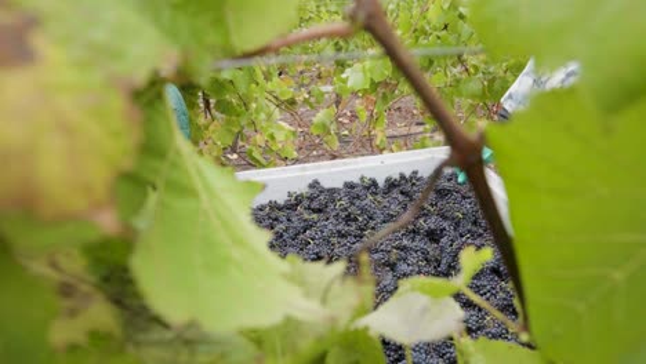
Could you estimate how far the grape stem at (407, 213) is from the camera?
64.5 cm
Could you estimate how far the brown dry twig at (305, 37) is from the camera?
63.5 cm
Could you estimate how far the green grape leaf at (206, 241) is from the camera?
56.5 cm
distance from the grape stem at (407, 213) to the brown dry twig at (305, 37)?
11.4 cm
